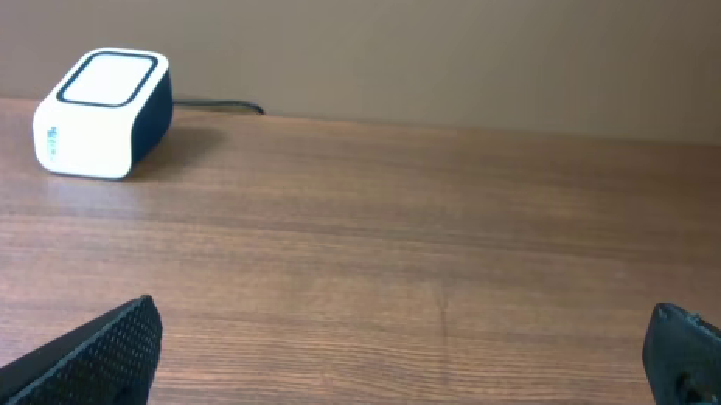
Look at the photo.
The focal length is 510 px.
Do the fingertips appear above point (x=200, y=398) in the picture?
yes
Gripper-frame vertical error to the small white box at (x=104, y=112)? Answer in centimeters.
9.2 down
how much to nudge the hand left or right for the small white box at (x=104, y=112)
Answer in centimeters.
26.9 to the left
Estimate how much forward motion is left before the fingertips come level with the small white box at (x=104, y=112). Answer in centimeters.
34.5
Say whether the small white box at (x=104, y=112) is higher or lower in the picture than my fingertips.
higher
